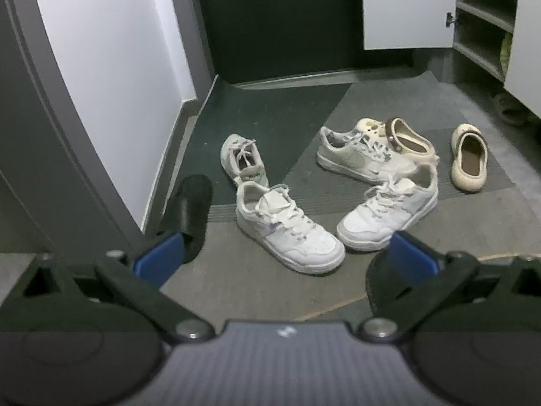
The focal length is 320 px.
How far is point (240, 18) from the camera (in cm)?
119.1
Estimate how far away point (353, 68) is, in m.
1.36
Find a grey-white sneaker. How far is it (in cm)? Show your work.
Position in the image: (354, 154)
Opposite edges: (358, 179), (371, 137)
Size in pixels = √((371 - 358)² + (179 - 137)²) = 44 px
Real size ≈ 11.3 cm
Distance = focal length × real size / size in pixels = 320 × 11.3 / 44 = 82.2 cm
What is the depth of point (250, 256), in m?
0.68
